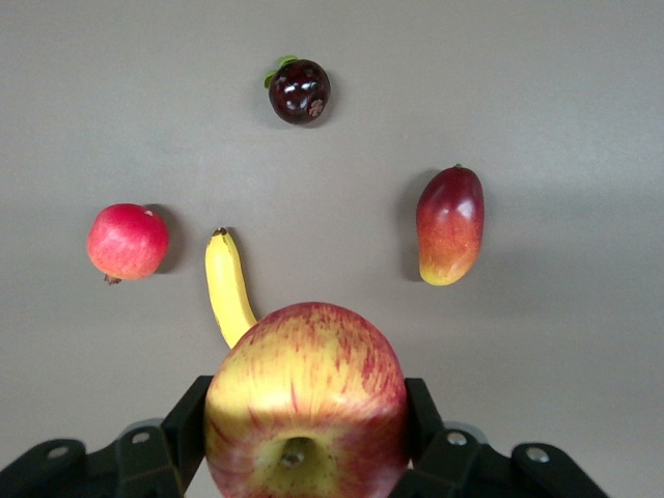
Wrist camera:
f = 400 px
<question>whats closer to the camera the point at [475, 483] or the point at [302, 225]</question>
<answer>point at [475, 483]</answer>
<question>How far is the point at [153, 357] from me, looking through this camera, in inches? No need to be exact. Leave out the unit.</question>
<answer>19</answer>
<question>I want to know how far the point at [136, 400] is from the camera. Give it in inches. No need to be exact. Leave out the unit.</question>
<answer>20</answer>
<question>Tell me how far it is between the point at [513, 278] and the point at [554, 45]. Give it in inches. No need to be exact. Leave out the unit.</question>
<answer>10</answer>
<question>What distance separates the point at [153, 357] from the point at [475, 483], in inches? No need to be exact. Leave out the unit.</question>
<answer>18</answer>
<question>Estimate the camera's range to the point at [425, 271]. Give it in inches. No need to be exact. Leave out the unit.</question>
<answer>17</answer>
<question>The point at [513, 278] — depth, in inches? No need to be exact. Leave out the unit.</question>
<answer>18</answer>
